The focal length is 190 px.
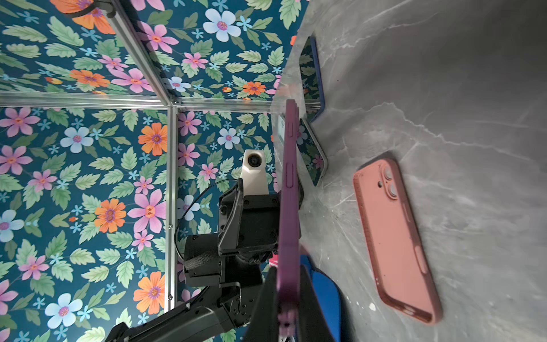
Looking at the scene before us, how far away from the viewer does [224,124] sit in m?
0.82

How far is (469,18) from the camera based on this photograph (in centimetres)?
14.2

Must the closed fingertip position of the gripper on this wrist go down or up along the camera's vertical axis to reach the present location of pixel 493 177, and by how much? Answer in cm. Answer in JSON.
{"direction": "up", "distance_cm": 4.2}

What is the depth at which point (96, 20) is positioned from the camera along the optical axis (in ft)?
1.39

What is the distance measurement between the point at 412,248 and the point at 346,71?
233mm

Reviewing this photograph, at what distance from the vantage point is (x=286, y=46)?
0.55 meters

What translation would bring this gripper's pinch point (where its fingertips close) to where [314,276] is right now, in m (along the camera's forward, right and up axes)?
(0.310, 0.061, -0.170)

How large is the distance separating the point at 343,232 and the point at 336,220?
23mm

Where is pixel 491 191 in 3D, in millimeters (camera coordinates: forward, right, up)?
(136, 147, -18)

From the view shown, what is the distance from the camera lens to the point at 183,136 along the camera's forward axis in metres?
0.77

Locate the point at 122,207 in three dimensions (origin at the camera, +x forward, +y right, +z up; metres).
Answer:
(0.669, -0.573, -0.139)

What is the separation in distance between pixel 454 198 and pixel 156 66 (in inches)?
29.11

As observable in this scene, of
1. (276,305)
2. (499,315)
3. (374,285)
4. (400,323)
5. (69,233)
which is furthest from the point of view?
(69,233)

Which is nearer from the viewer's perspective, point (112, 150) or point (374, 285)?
point (374, 285)

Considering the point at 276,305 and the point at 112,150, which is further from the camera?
the point at 112,150

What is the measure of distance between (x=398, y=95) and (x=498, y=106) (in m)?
0.09

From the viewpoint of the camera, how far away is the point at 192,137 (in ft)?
2.54

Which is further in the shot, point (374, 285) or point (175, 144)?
point (175, 144)

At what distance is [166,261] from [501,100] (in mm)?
842

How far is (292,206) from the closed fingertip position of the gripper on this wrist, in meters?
0.03

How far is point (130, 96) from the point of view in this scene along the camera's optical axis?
0.70m

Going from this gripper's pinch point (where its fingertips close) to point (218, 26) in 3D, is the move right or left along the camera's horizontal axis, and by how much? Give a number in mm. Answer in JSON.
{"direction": "left", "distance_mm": 166}

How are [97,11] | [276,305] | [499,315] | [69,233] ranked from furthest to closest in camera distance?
[69,233]
[97,11]
[499,315]
[276,305]

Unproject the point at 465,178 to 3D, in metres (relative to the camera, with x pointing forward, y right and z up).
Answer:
(0.151, 0.142, -0.010)

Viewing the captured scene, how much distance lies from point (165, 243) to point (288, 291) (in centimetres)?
78.4

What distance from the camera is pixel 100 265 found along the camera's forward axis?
0.63m

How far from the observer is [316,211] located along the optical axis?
1.344ft
